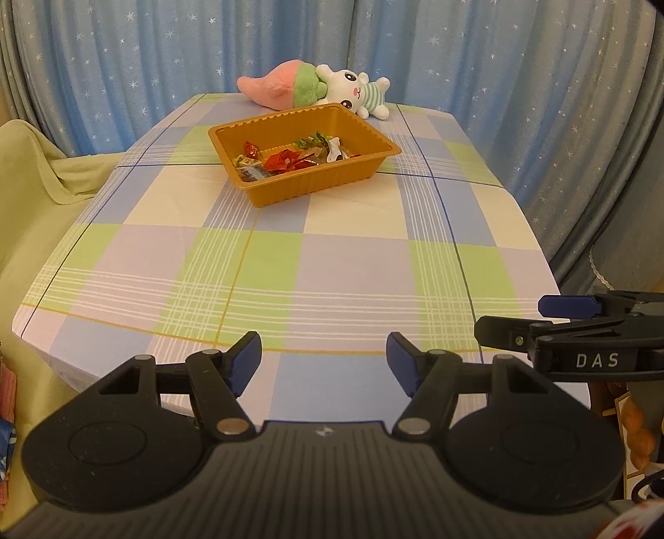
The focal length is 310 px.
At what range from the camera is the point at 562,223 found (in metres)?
1.100

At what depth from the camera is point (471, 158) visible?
61.5 centimetres

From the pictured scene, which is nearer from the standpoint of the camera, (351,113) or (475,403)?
(475,403)

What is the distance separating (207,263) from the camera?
0.379 m

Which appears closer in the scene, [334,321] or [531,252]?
[334,321]

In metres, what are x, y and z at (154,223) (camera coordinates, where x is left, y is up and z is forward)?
(0.261, 0.060, 0.424)

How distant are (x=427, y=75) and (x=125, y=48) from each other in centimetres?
99.6

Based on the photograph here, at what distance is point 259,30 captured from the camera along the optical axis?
72.3 centimetres

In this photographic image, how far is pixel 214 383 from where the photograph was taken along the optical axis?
78 mm

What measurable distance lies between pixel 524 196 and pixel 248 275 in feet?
4.222

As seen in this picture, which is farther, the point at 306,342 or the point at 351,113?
the point at 351,113

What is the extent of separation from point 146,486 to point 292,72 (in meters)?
0.757

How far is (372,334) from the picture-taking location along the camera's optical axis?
326mm

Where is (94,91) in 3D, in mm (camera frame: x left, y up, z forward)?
(905, 676, 821)

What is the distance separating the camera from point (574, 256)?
1.117 meters

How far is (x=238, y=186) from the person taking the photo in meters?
0.385

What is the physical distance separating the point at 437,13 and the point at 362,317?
2.821ft

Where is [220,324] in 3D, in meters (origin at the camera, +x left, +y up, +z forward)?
(0.114, -0.067, 0.322)

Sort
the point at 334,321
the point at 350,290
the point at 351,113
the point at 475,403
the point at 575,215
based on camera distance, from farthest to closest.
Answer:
the point at 575,215 → the point at 351,113 → the point at 350,290 → the point at 334,321 → the point at 475,403

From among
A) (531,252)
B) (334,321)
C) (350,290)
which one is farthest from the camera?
(531,252)

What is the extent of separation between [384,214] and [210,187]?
11.31 inches

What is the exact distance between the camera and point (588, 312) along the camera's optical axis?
0.173m

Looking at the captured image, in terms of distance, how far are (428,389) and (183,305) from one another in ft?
1.060
